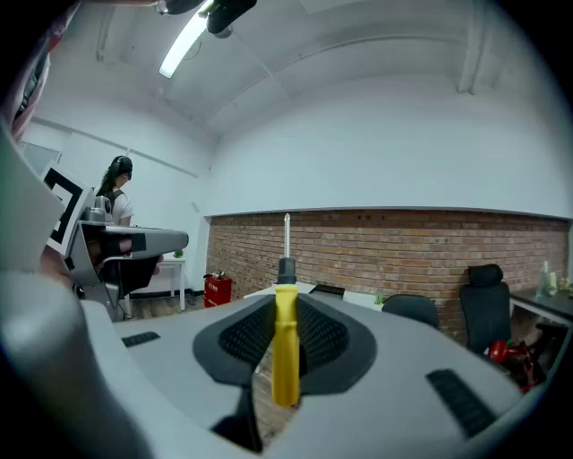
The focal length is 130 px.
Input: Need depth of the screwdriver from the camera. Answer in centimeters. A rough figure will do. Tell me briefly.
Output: Close to 9 centimeters.
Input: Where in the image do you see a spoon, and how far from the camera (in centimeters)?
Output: I don't see any spoon in this image.
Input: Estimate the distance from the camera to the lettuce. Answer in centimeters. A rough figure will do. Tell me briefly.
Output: I don't see the lettuce anywhere in the frame.
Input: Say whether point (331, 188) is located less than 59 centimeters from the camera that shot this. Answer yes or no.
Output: No.
